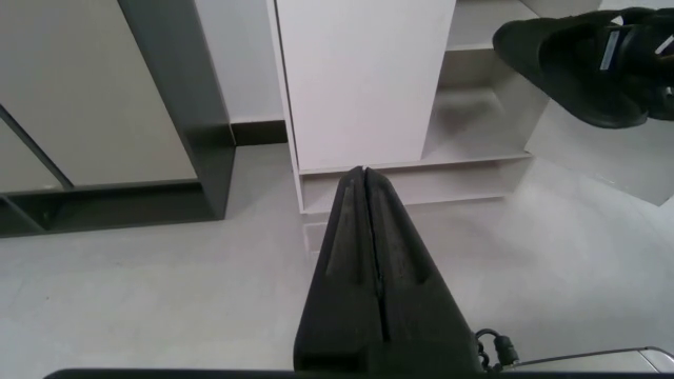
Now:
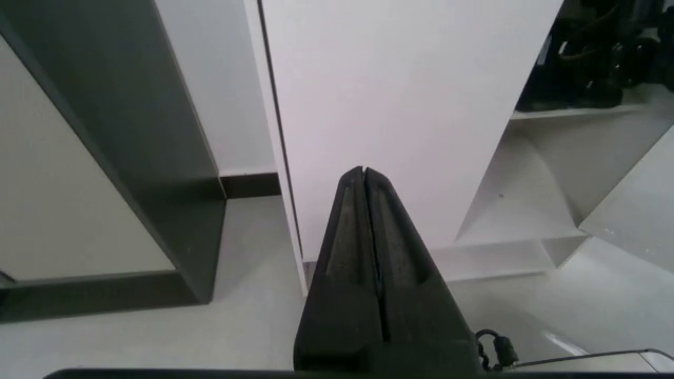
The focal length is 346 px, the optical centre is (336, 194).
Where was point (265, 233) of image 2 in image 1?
[269, 171]
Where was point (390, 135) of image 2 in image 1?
[361, 52]
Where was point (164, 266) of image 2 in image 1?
[189, 176]
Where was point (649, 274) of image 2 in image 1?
[591, 199]
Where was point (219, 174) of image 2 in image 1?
[230, 121]
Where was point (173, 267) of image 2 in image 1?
[196, 178]
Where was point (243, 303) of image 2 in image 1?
[251, 221]
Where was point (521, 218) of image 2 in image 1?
[478, 144]
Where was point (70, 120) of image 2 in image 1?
[133, 34]
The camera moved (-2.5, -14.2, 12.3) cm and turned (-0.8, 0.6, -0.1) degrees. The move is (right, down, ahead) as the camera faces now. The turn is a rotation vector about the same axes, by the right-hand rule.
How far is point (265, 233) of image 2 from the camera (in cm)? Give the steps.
In image 1: (269, 171)
Lens distortion: small
With the camera's turn undone = (269, 171) rotated by (0.8, -0.6, 0.1) degrees = (265, 166)
Disparity in y = 166 - 233 = -67 px
Pixels from centre = 166 - 194 = -28 px
Depth = (focal length * move down - pixels from centre * move ahead) / disparity = (346 * (-14.2) - (-28) * 12.3) / (-67) = (-4913.2 - (-344.4)) / (-67) = -4568.8 / (-67) = 68.2 cm
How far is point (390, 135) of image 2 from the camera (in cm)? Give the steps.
In image 1: (361, 52)
Lens distortion: small
With the camera's turn undone = (361, 52) rotated by (0.8, -0.6, 0.1) degrees = (358, 46)
Disparity in y = 46 - 135 = -89 px
Pixels from centre = 46 - 194 = -148 px
Depth = (focal length * move down - pixels from centre * move ahead) / disparity = (346 * (-14.2) - (-148) * 12.3) / (-89) = (-4913.2 - (-1820.4)) / (-89) = -3092.8 / (-89) = 34.8 cm
